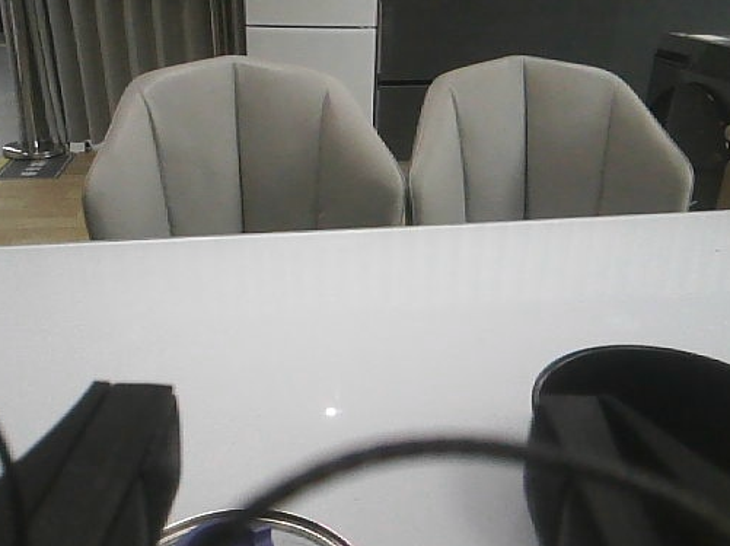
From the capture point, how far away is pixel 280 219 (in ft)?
3.80

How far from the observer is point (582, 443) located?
0.10m

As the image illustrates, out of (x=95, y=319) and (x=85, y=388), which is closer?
(x=85, y=388)

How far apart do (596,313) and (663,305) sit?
0.258 ft

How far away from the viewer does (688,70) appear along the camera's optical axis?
212.5 cm

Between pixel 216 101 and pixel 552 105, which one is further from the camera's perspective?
pixel 552 105

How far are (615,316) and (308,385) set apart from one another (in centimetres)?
33.2

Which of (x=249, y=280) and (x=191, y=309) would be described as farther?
(x=249, y=280)

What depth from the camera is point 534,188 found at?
4.107 feet

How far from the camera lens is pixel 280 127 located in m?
1.13

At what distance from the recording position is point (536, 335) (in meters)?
0.70

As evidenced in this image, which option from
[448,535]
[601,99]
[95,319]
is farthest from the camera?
[601,99]

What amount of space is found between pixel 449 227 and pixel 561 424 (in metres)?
0.84

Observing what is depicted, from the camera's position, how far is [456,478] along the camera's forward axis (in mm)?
508

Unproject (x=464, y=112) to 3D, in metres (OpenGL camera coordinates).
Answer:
(0.163, 0.264, -1.190)

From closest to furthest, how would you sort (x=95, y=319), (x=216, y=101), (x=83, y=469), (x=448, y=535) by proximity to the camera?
(x=83, y=469) → (x=448, y=535) → (x=95, y=319) → (x=216, y=101)

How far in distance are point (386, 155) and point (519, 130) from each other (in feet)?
0.88

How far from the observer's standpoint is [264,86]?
1.13 metres

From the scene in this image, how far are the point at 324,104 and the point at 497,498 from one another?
77.9 centimetres

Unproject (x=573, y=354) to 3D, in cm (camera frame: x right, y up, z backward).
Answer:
(14.3, -5.6, -49.8)

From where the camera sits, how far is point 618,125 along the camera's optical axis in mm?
1209

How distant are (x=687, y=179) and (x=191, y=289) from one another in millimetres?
825

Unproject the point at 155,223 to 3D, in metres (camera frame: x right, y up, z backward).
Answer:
(-0.312, 0.074, -1.065)
